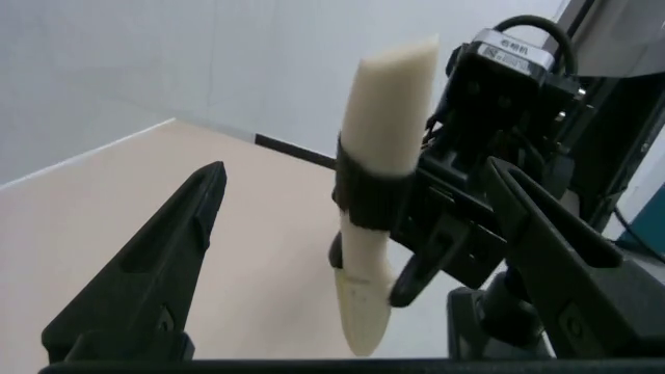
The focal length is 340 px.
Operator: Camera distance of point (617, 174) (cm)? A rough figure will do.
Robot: 32 centimetres
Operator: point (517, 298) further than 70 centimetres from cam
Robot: nope
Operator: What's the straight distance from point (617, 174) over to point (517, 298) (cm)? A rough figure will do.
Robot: 19 centimetres
